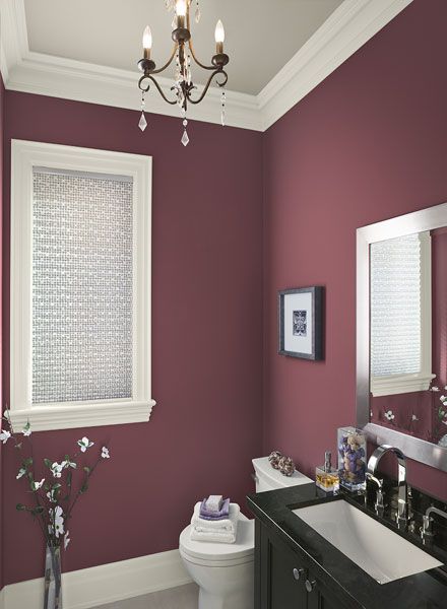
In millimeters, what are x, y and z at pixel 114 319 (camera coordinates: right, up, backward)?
(-637, -86, -2625)

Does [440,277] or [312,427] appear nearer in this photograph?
[440,277]

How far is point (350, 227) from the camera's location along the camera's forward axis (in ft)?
6.96

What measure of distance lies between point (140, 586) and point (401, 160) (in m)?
2.64

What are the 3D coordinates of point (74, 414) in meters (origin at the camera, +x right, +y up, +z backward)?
(-0.82, -0.61, -2.48)

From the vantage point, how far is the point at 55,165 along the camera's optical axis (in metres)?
2.47

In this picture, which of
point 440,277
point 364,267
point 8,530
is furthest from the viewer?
point 8,530

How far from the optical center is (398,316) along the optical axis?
1.84 metres

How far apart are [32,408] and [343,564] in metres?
1.77

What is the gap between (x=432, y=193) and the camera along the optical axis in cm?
166

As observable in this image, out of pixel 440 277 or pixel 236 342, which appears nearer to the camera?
pixel 440 277

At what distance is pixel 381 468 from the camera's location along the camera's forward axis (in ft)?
6.25

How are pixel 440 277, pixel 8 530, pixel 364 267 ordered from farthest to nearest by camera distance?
pixel 8 530
pixel 364 267
pixel 440 277

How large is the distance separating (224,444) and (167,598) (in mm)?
900

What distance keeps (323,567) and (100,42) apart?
245 cm

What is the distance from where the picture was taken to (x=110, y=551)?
2.57 metres

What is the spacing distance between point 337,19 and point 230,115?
3.05ft

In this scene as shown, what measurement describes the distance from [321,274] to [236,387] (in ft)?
3.14

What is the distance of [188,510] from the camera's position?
9.00ft

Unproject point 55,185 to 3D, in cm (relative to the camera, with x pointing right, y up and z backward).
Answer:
(-94, 67, -251)

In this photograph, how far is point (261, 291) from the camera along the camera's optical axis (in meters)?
2.95

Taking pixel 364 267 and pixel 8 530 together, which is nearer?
pixel 364 267

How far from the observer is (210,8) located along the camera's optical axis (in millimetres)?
1981
